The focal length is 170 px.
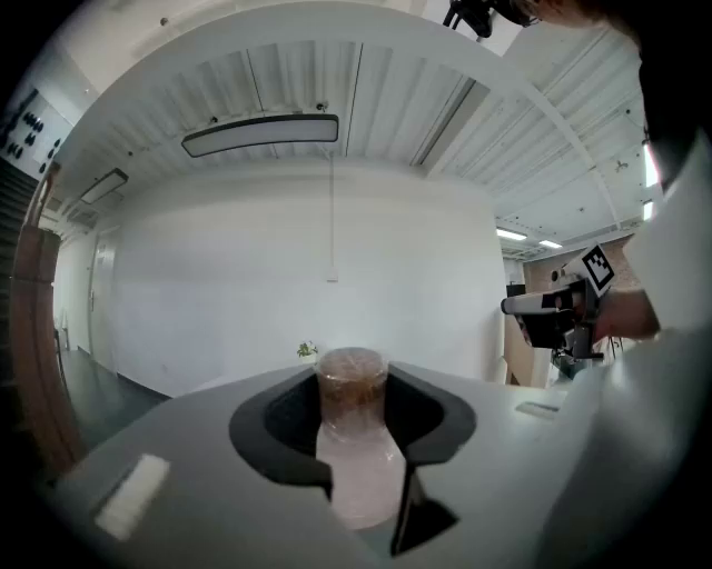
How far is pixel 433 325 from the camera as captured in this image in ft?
4.703

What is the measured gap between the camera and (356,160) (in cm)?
157.4

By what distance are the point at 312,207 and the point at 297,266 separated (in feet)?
1.852

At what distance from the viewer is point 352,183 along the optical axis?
4.981 ft

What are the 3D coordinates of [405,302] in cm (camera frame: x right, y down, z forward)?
(43.4, 17.4, 142.3)

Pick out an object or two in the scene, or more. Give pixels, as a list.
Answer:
- small bottle [356,456]

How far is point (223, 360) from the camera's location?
1.127 m

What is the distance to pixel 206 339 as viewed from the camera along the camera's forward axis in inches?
44.33

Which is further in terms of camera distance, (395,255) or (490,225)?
(490,225)

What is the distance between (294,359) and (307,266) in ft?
2.508

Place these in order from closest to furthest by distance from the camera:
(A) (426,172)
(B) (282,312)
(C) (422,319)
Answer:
(B) (282,312) → (C) (422,319) → (A) (426,172)

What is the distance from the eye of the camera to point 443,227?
1.605 meters

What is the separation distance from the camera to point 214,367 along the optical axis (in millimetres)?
1103

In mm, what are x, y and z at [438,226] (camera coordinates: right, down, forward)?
(866, -594, 1598)

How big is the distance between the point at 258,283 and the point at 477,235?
2338mm

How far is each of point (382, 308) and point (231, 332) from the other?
50.25 inches

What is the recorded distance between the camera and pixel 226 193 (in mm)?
1320

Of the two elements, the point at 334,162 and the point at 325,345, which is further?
the point at 334,162
